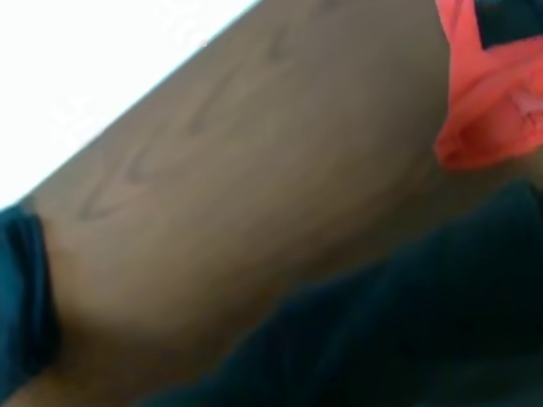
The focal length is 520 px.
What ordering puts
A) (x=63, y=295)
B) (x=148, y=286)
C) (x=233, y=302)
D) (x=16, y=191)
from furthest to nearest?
(x=16, y=191), (x=63, y=295), (x=148, y=286), (x=233, y=302)

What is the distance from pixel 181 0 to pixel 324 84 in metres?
0.197

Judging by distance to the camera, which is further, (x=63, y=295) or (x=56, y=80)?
(x=63, y=295)

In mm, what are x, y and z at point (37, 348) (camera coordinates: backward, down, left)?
(-675, 187, 299)

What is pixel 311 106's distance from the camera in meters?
0.610

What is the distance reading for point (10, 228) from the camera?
733 millimetres

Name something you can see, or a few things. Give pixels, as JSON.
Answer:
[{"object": "fabric", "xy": [470, 377]}]

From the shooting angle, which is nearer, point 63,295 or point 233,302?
point 233,302

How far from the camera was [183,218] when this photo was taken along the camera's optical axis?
65.4 centimetres

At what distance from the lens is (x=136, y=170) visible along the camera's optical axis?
0.717 meters

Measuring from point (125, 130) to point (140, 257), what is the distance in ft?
0.629

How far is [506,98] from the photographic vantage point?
0.486 m

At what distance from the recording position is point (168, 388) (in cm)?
59.0

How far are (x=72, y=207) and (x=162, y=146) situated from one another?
16.7cm

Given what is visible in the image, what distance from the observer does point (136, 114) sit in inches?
29.46

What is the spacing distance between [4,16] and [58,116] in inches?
6.01

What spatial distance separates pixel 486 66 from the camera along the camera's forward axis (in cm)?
50.5

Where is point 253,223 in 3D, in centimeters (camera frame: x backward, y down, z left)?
(-60.1, 2.4, 1.9)
